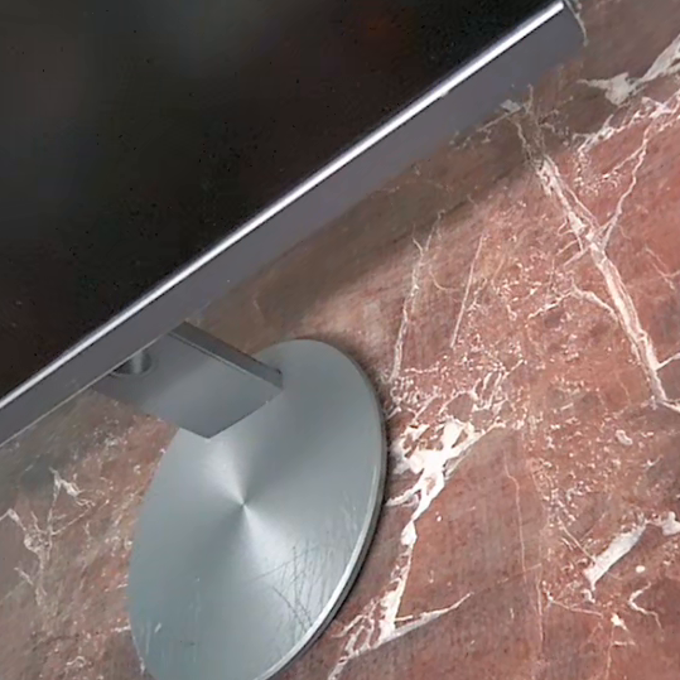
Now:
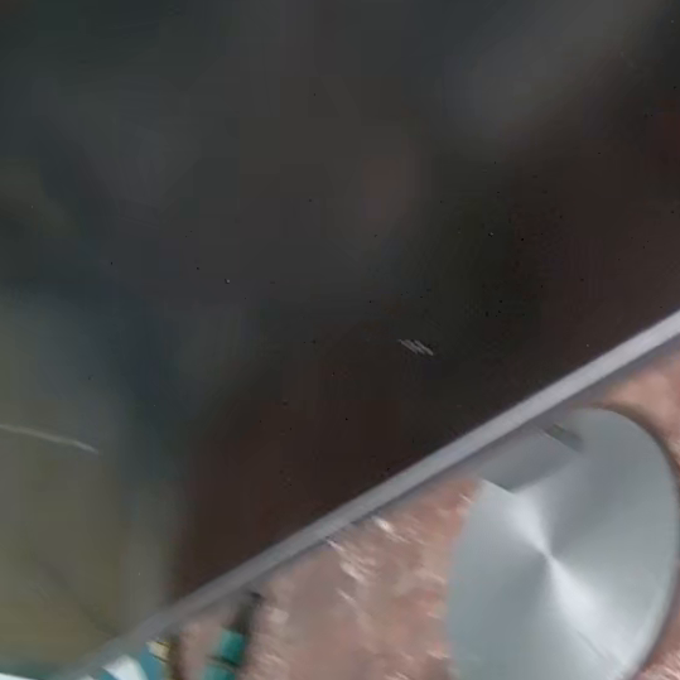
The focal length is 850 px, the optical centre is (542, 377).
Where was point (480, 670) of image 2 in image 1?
[165, 641]
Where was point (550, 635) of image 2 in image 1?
[241, 592]
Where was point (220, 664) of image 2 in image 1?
out of view
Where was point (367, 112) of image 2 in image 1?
out of view
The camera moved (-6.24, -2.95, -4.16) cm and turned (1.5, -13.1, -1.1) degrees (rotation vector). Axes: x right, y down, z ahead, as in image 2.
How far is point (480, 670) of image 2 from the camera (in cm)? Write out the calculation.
Same point in image 1: (165, 641)
Lens distortion: small, but non-square pixels can throw off triangulation
Estimated depth ≈ 55.8 cm
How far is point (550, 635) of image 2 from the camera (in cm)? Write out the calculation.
Same point in image 1: (241, 592)
Lens distortion: small, but non-square pixels can throw off triangulation
Estimated depth ≈ 52.7 cm
